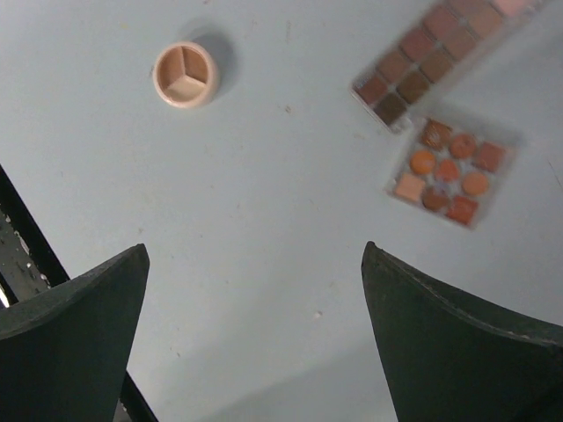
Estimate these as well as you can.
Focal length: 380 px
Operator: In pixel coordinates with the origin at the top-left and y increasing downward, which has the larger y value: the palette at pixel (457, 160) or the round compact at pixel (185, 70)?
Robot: the palette
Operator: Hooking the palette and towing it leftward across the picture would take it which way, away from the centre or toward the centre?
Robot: toward the centre
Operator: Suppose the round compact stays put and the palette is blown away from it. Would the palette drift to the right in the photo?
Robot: yes
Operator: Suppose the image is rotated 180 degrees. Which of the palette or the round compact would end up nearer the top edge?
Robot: the palette
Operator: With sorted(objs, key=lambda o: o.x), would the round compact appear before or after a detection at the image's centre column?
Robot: before
